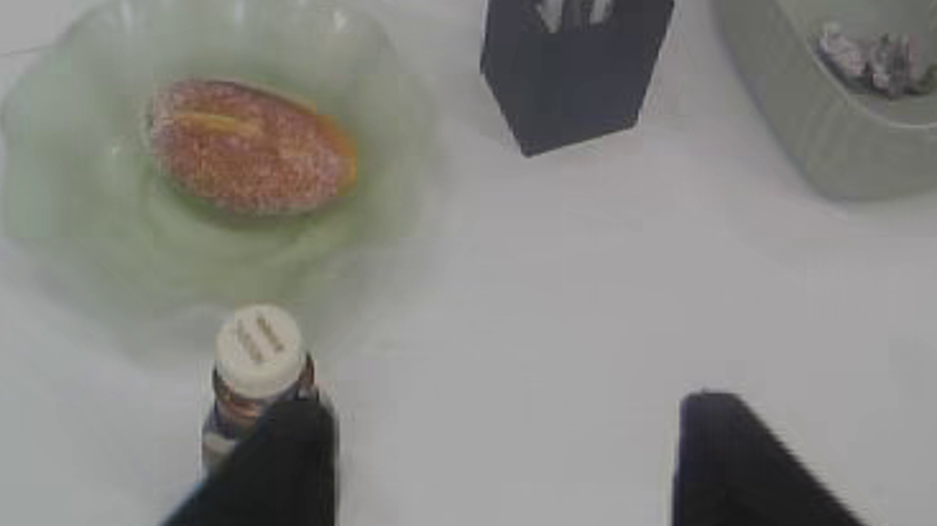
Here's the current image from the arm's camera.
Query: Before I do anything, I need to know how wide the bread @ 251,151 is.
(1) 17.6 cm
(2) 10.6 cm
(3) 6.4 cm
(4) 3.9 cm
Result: 3
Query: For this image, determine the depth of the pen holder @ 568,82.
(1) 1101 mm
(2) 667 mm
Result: 2
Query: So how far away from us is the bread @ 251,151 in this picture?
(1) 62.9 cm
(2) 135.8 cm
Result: 1
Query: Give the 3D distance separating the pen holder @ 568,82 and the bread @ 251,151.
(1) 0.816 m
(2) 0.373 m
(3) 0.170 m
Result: 3
